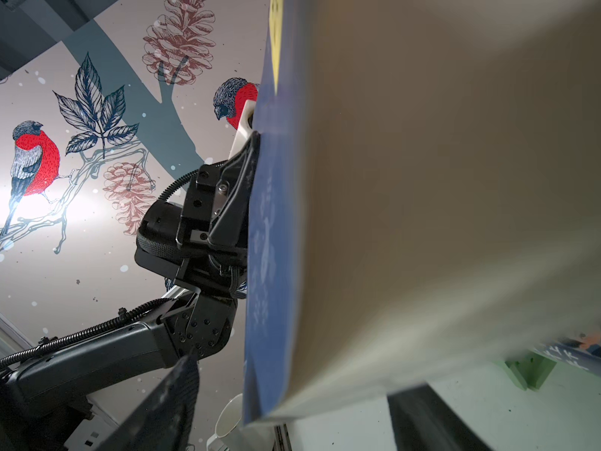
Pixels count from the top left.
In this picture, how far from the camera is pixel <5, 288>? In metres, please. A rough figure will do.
Around 0.54 m.
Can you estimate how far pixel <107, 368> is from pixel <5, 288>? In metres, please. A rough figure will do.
Around 0.52 m.
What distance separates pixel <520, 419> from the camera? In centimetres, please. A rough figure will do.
Around 32 cm.
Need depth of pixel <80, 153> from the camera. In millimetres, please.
Around 566 mm.
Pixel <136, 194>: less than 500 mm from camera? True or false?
False.
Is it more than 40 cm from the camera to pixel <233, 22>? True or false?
True.
